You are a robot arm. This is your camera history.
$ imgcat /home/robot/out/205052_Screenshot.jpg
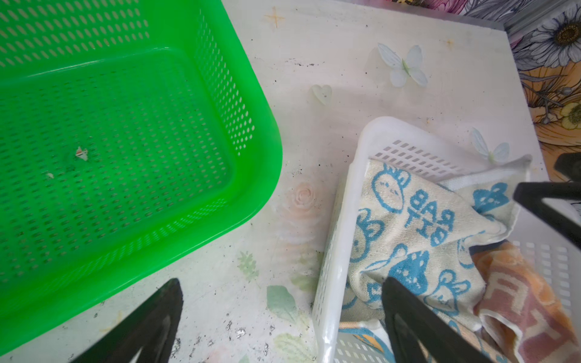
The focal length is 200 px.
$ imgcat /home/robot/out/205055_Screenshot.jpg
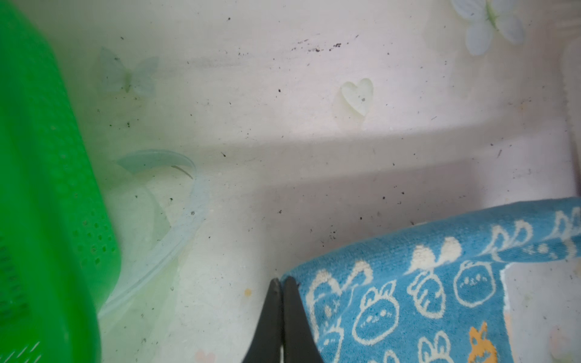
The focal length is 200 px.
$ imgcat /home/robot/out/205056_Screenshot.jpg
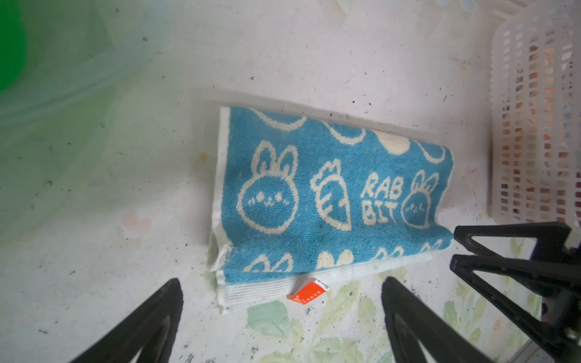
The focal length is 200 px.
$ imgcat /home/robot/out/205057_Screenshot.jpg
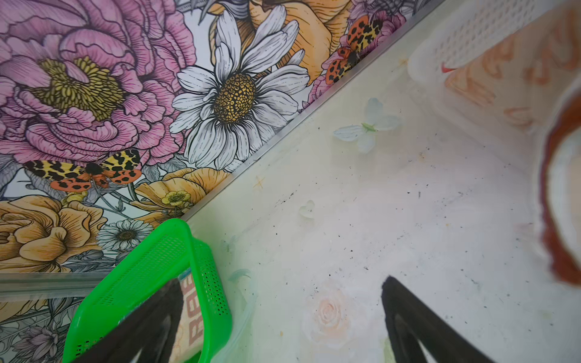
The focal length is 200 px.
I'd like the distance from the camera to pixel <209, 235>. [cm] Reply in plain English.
About 47.9 centimeters from the camera.

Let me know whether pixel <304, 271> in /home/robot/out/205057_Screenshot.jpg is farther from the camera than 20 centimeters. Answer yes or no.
yes

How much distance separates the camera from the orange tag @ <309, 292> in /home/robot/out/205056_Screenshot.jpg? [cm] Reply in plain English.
The depth is 16.7 centimeters.

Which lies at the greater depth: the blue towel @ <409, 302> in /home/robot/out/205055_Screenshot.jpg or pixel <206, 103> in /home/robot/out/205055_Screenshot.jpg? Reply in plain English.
The blue towel @ <409, 302> in /home/robot/out/205055_Screenshot.jpg sits farther back.

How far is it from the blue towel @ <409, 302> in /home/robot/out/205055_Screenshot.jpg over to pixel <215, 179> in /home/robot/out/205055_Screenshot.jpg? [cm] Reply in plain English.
Around 21.0 centimeters.

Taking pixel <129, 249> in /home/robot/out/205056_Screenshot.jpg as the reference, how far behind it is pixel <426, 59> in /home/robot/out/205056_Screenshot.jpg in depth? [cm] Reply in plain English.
It's 11.2 centimeters farther away.

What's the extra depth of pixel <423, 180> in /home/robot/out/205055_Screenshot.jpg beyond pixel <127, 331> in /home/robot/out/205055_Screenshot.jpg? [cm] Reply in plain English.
Approximately 5.2 centimeters.

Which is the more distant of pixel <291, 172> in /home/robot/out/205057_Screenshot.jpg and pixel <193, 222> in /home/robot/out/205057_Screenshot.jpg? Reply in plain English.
That would be pixel <193, 222> in /home/robot/out/205057_Screenshot.jpg.

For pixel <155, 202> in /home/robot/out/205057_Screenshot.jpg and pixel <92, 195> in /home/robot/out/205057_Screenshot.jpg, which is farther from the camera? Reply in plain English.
pixel <155, 202> in /home/robot/out/205057_Screenshot.jpg

